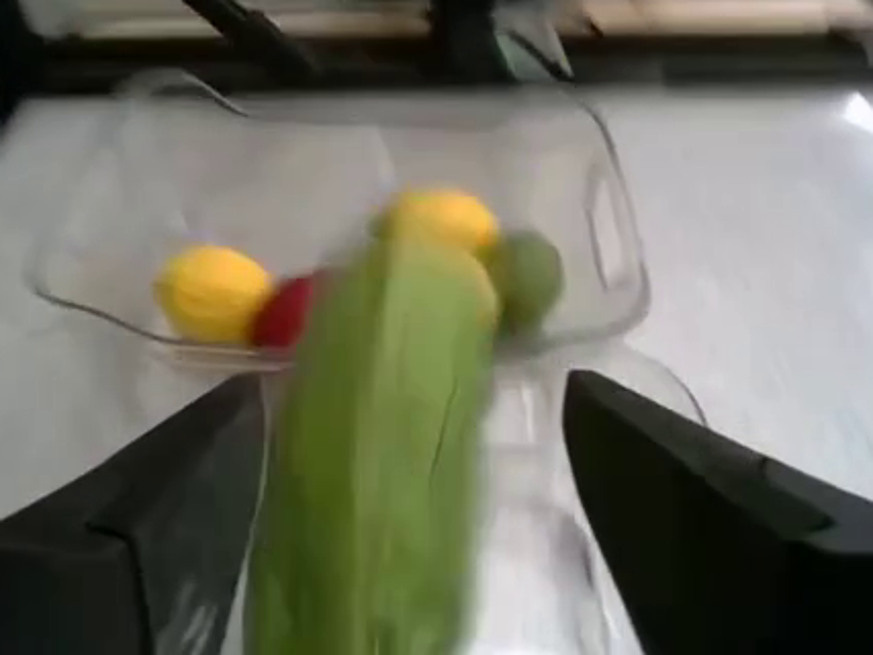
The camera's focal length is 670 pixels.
### What's the yellow lemon at [211, 285]'s width?
52 millimeters

### What's the as-the-crow-flies distance from the yellow lemon at [211, 285] to the red apple-like fruit at [279, 320]?
40 millimeters

